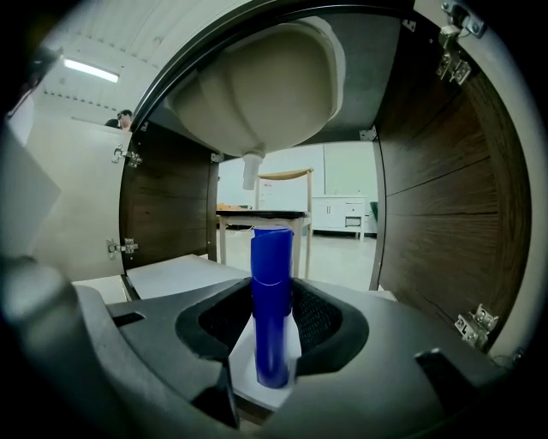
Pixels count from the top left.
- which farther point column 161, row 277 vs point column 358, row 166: point column 358, row 166
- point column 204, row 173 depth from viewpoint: 56 centimetres
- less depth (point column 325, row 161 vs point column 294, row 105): point column 294, row 105
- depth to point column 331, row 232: 250 centimetres
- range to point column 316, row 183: 278 centimetres
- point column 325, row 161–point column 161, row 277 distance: 317 centimetres
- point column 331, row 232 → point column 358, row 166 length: 155 centimetres
